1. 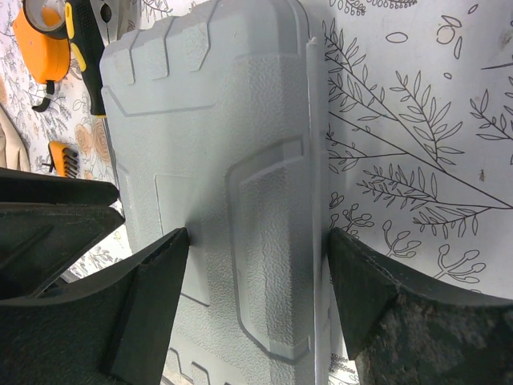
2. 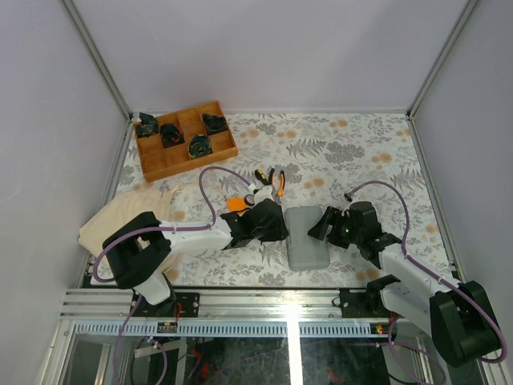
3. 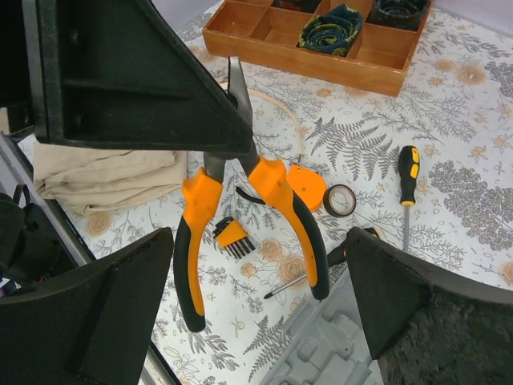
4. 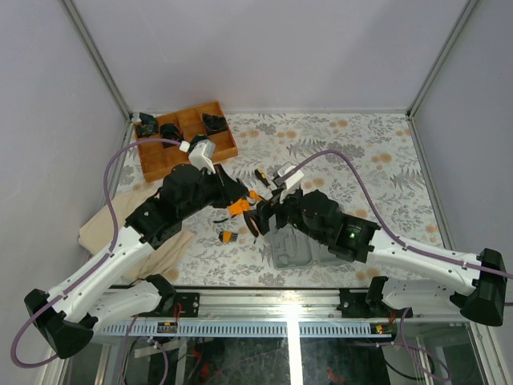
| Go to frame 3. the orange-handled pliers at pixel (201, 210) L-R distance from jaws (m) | left 0.029 |
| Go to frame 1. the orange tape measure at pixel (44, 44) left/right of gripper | left |
